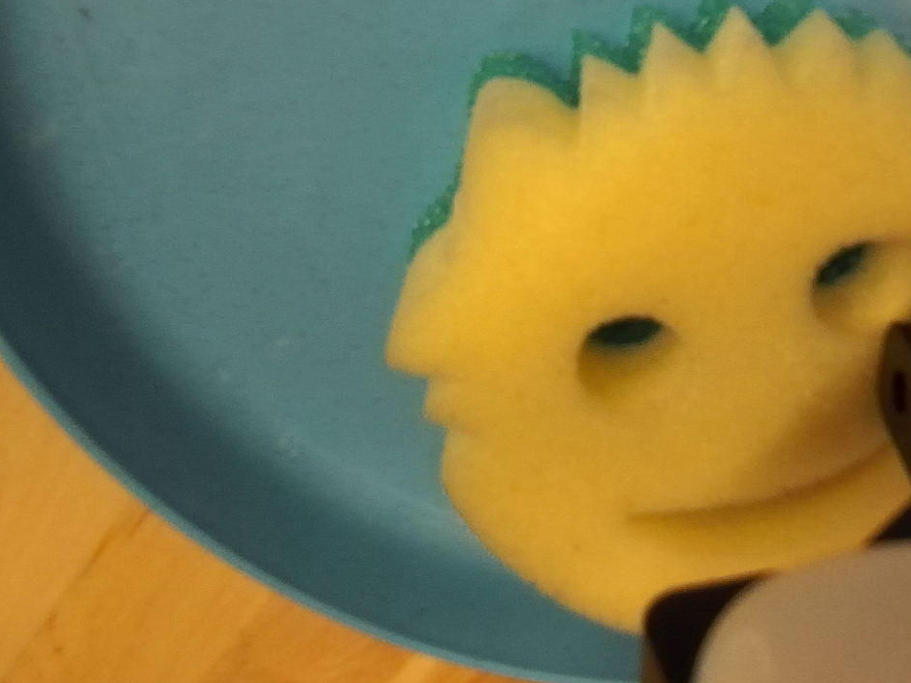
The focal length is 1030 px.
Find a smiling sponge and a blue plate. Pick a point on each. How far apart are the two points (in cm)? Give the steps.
Smiling sponge: pixel (681, 228), depth ≈ 14.3 cm
Blue plate: pixel (170, 10), depth ≈ 15.7 cm
Offset across the image ≈ 8.4 cm
Depth offset = 15.7 - 14.3 = 1.4 cm
Distance = √(offset across the image² + depth offset²) = √(8.4² + 1.4²) = 8.5 cm
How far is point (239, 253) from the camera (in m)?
0.18
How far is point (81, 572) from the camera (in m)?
0.21
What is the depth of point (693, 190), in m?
0.14
